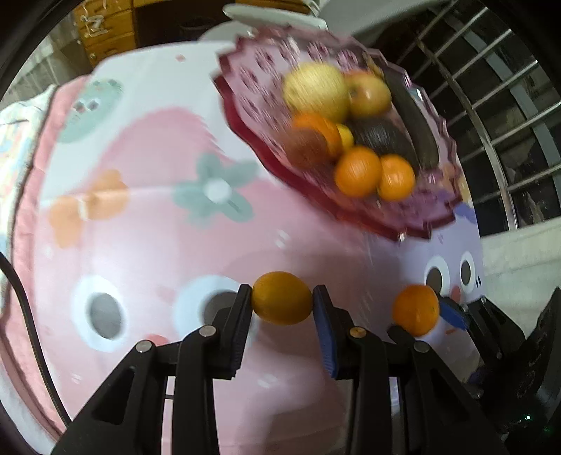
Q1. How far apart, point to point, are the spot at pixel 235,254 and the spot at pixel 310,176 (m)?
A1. Roughly 0.085 metres in a straight line.

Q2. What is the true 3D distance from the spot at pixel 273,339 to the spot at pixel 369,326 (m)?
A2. It comes to 0.096 metres.

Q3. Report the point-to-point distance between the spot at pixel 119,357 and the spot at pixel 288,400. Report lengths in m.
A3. roughly 0.158 metres

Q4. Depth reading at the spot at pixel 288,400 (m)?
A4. Approximately 0.157 metres.

